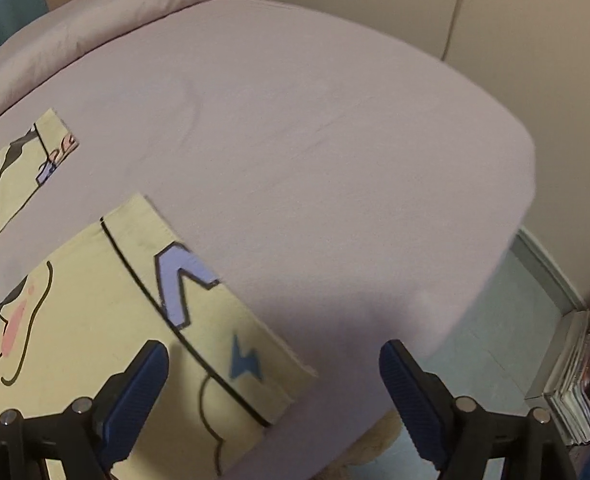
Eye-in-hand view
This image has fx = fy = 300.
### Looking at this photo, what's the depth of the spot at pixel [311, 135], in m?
0.190

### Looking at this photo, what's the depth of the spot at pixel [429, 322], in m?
0.128

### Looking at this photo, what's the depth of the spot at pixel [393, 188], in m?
0.168

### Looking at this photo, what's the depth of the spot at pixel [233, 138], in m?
0.189

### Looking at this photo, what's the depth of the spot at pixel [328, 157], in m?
0.179

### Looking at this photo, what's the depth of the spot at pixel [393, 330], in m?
0.126

